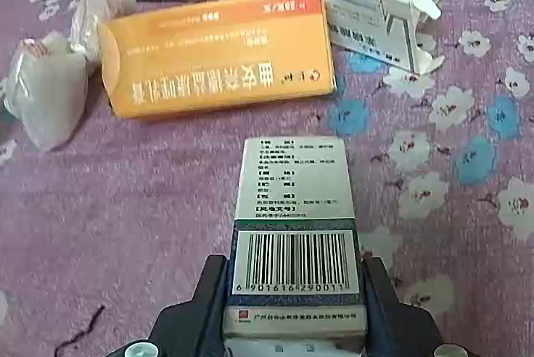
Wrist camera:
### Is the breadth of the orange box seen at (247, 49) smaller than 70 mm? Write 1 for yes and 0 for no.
1

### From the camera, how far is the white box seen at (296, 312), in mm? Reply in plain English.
99 mm from the camera.

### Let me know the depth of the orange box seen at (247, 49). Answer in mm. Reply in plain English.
It's 189 mm away.

